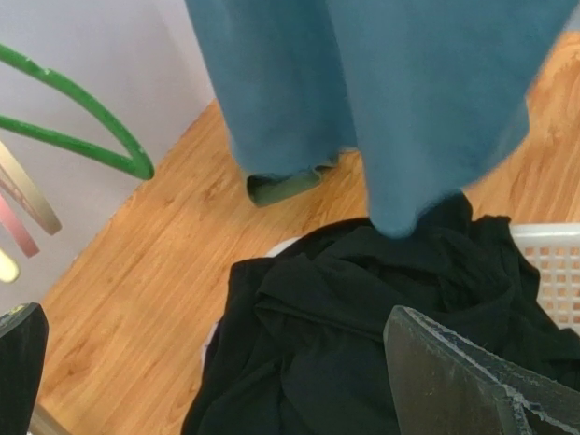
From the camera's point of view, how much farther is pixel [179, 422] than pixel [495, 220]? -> 103 millimeters
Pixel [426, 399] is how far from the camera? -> 122 millimeters
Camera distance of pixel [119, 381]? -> 677 millimeters
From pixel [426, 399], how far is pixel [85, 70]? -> 825 millimeters
